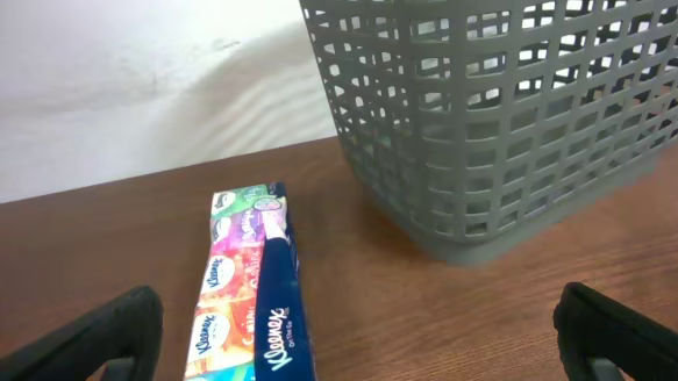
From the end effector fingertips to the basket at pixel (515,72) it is 18.9 cm.
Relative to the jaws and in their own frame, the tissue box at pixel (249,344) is 7.5 cm to the left, 12.4 cm down and 9.0 cm forward.
